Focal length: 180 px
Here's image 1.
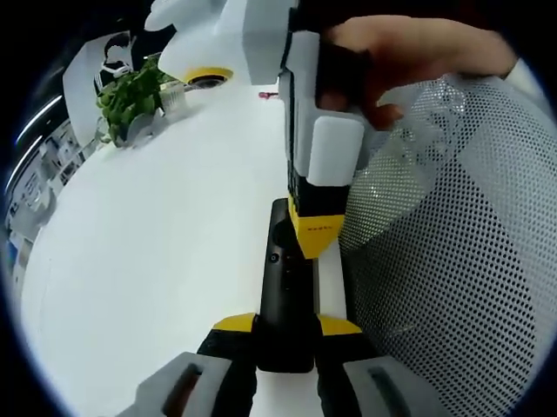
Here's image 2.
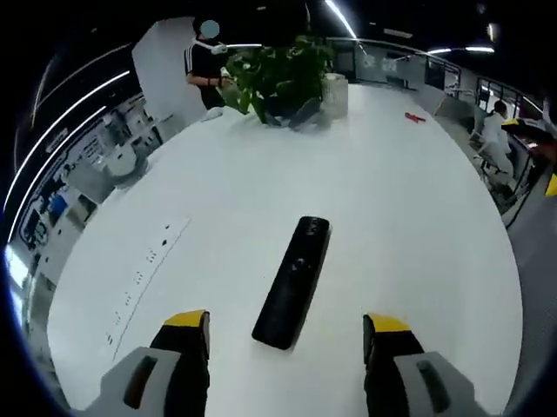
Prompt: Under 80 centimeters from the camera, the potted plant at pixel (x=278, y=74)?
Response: yes

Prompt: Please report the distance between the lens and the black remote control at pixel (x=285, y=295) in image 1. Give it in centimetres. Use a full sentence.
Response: The black remote control at pixel (x=285, y=295) in image 1 sits 12.3 centimeters from the camera.

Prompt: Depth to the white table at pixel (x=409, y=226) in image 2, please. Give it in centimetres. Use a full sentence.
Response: The white table at pixel (x=409, y=226) in image 2 has a depth from the camera of 21.7 centimeters.

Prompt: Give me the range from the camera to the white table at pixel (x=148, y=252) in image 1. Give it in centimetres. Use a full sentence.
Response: Relative to the camera, the white table at pixel (x=148, y=252) in image 1 sits at a depth of 15.8 centimeters.

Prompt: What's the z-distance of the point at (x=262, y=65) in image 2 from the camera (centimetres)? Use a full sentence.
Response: The point at (x=262, y=65) in image 2 appears at a camera distance of 36.2 centimeters.

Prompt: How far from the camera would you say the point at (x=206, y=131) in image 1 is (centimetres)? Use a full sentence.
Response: The distance from the camera to the point at (x=206, y=131) in image 1 is 34.8 centimeters.

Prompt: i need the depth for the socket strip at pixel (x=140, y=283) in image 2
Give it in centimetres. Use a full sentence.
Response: The distance from the camera to the socket strip at pixel (x=140, y=283) in image 2 is 21.1 centimeters.

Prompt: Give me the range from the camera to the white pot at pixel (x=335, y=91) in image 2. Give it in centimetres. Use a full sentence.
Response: The image puts the white pot at pixel (x=335, y=91) in image 2 at a depth of 43.9 centimeters.

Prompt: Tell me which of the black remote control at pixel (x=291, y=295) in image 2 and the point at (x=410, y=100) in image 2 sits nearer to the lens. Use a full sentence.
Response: Checking the black remote control at pixel (x=291, y=295) in image 2 against the point at (x=410, y=100) in image 2, the one with less depth is the black remote control at pixel (x=291, y=295) in image 2.

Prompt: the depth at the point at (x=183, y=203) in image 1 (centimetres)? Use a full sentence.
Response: The distance between the camera and the point at (x=183, y=203) in image 1 comes out to 20.3 centimeters.

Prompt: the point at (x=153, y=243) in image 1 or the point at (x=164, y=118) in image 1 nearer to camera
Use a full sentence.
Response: In the depth comparison of the point at (x=153, y=243) in image 1 and the point at (x=164, y=118) in image 1, the closer one is the point at (x=153, y=243) in image 1.

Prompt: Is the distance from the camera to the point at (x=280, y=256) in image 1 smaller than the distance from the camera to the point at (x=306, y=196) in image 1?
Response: no

